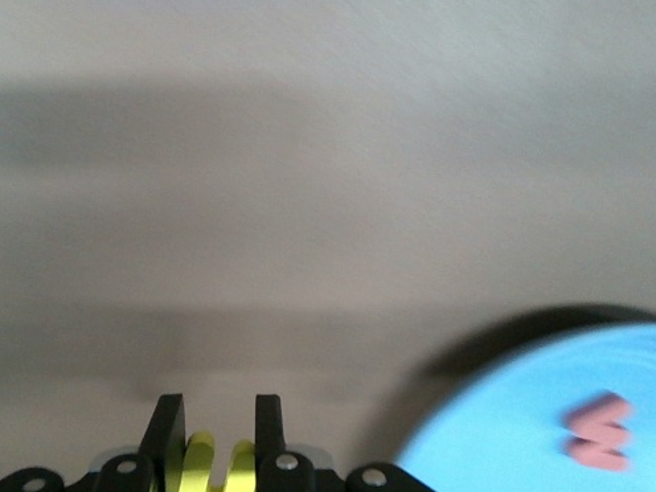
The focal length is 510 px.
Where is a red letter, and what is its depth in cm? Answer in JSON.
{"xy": [598, 433], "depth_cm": 22.0}
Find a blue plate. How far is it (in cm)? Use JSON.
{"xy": [566, 445], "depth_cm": 22.7}
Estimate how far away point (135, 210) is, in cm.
20.4
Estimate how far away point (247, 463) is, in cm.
14.4
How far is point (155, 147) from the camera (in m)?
0.20
